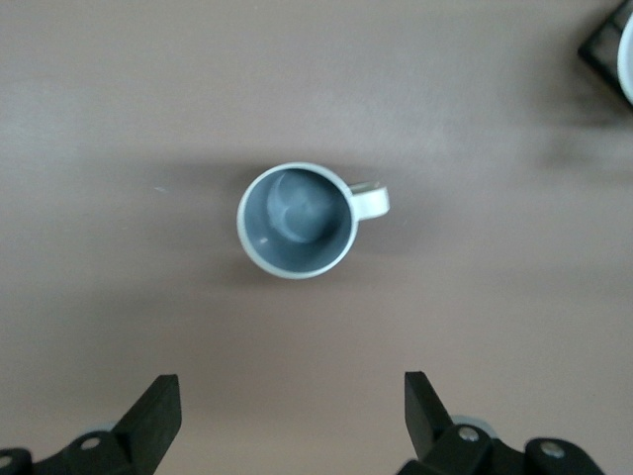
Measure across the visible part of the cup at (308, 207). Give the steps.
True span: about 8.4 cm
Edges: (255, 263), (338, 177)
Span in pixels = sqrt((338 - 255)^2 + (263 - 177)^2) = 120 px
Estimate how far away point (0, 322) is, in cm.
39.5
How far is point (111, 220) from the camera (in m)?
0.365
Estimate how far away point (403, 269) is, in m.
0.364
